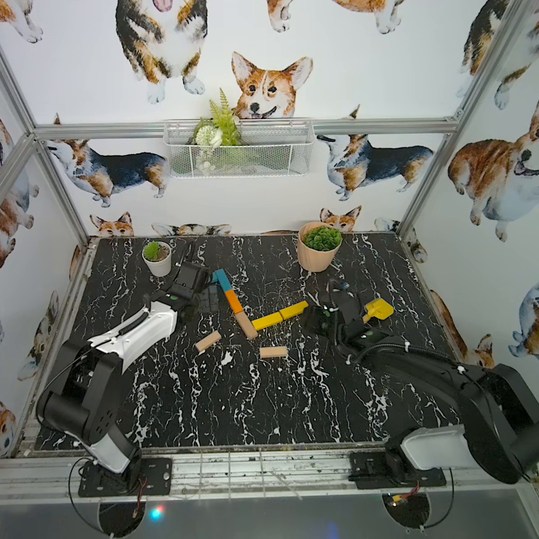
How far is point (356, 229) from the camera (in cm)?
127.9
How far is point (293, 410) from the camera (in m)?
0.849
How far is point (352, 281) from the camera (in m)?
1.115
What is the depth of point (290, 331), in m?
0.990
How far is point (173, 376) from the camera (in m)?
0.908
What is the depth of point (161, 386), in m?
0.893
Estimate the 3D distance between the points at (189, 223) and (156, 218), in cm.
12.5
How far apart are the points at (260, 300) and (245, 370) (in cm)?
23.7
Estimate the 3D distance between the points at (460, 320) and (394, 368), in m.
0.604
